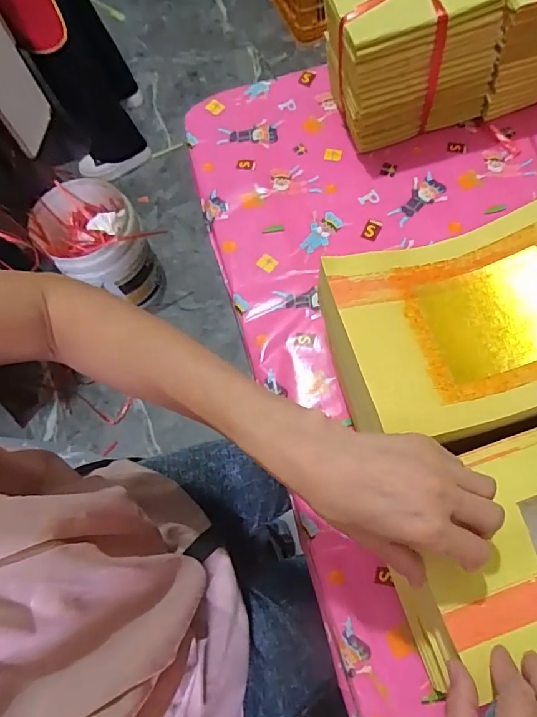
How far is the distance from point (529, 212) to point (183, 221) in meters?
1.269

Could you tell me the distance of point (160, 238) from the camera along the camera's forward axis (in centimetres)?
152.9

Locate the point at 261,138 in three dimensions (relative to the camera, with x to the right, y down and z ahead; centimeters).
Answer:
(-0.1, -26.5, 62.1)

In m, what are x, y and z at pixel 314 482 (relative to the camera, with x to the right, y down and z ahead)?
(0.029, 0.075, 0.269)

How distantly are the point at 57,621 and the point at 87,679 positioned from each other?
0.036 m

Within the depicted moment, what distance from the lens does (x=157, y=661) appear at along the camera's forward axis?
0.902 feet

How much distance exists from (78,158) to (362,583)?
1647mm

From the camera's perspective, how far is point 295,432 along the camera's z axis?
28.3 cm

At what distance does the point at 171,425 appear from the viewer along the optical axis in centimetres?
129.6

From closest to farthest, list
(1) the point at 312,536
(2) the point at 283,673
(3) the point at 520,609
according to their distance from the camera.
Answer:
1. (3) the point at 520,609
2. (1) the point at 312,536
3. (2) the point at 283,673

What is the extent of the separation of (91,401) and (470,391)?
3.893ft

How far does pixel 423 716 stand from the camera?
0.344 meters

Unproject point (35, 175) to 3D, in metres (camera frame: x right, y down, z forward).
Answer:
(-0.636, -0.499, 1.501)

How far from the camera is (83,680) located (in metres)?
0.240

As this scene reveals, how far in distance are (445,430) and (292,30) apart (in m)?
1.848

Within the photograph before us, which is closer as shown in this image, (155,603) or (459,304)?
(155,603)

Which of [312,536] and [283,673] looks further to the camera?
[283,673]

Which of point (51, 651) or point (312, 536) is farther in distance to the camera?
point (312, 536)

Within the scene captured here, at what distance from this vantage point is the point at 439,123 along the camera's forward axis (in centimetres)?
57.6

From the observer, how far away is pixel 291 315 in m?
0.521

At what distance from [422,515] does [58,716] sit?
199mm

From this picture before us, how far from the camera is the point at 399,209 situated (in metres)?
0.546

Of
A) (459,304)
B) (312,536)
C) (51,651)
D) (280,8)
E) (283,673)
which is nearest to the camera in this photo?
(51,651)
